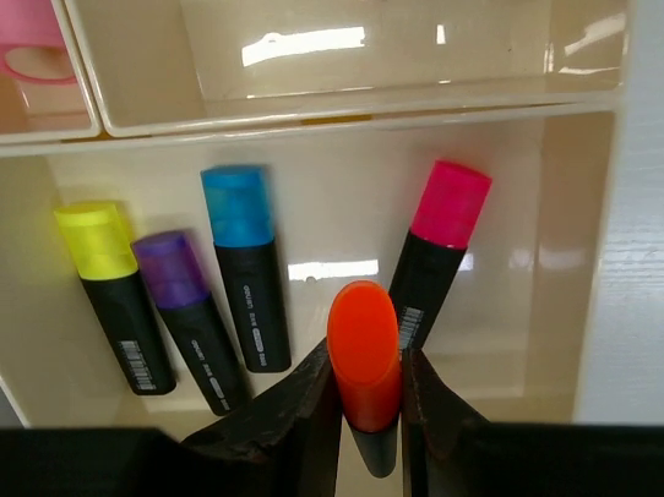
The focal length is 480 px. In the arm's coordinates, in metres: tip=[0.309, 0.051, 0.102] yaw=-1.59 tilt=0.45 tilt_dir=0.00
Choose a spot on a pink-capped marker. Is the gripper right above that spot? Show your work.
Pink-capped marker: at (435, 251)
Spot straight below the gripper: (372, 351)
Error right in the image ≈ 0.023 m
Error up in the image ≈ 0.008 m
Image right, in the arm's axes = (cos(yaw), sin(yaw)) = (cos(-1.59), sin(-1.59)) = (-0.019, -1.000)
Image up, in the arm's axes = (-sin(yaw), cos(yaw)) = (1.000, -0.019)
Move = error right * image right + error up * image up = 0.023 * (-0.019, -1.000) + 0.008 * (1.000, -0.019) = (0.008, -0.023) m
New position = tip + move = (0.309, 0.051) + (0.008, -0.023) = (0.317, 0.028) m
Distance to move = sqrt(0.008^2 + (-0.023)^2) = 0.024 m
Lined up (within 0.02 m)? 0.024 >= 0.02, so no
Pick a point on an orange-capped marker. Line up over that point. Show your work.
Orange-capped marker: at (363, 349)
Spot straight below the gripper: (372, 351)
Error right in the image ≈ -0.001 m
Error up in the image ≈ 0.017 m
Image right, in the arm's axes = (cos(yaw), sin(yaw)) = (cos(-1.59), sin(-1.59)) = (-0.019, -1.000)
Image up, in the arm's axes = (-sin(yaw), cos(yaw)) = (1.000, -0.019)
Move = error right * image right + error up * image up = -0.001 * (-0.019, -1.000) + 0.017 * (1.000, -0.019) = (0.017, 0.001) m
New position = tip + move = (0.309, 0.051) + (0.017, 0.001) = (0.326, 0.052) m
Distance to move = sqrt(0.017^2 + 0.001^2) = 0.017 m
Lined up already (within 0.02 m)? 0.017 < 0.02, so yes
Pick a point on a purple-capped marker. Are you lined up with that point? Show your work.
Purple-capped marker: at (184, 312)
Spot straight below the gripper: (372, 351)
Error right in the image ≈ -0.094 m
Error up in the image ≈ -0.023 m (measured in the arm's xy plane; from this camera angle, the point appears above the landing spot)
Image right, in the arm's axes = (cos(yaw), sin(yaw)) = (cos(-1.59), sin(-1.59)) = (-0.019, -1.000)
Image up, in the arm's axes = (-sin(yaw), cos(yaw)) = (1.000, -0.019)
Move = error right * image right + error up * image up = -0.094 * (-0.019, -1.000) + (-0.023) * (1.000, -0.019) = (-0.021, 0.094) m
New position = tip + move = (0.309, 0.051) + (-0.021, 0.094) = (0.288, 0.145) m
Distance to move = sqrt((-0.021)^2 + 0.094^2) = 0.096 m
Lined up (within 0.02 m)? 0.096 >= 0.02, so no
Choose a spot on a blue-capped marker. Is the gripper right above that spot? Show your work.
Blue-capped marker: at (249, 262)
Spot straight below the gripper: (372, 351)
Error right in the image ≈ -0.059 m
Error up in the image ≈ 0.003 m
Image right, in the arm's axes = (cos(yaw), sin(yaw)) = (cos(-1.59), sin(-1.59)) = (-0.019, -1.000)
Image up, in the arm's axes = (-sin(yaw), cos(yaw)) = (1.000, -0.019)
Move = error right * image right + error up * image up = -0.059 * (-0.019, -1.000) + 0.003 * (1.000, -0.019) = (0.004, 0.059) m
New position = tip + move = (0.309, 0.051) + (0.004, 0.059) = (0.313, 0.110) m
Distance to move = sqrt(0.004^2 + 0.059^2) = 0.059 m
Lined up (within 0.02 m)? 0.059 >= 0.02, so no
